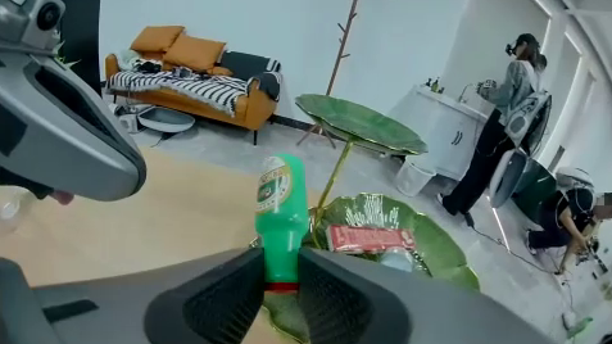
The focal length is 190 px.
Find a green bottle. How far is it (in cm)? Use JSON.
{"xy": [282, 221], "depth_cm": 10.9}
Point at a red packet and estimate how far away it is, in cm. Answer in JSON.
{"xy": [343, 239], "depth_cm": 16.6}
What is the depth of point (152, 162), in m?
0.46
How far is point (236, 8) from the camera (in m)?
1.66
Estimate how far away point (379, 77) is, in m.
1.73
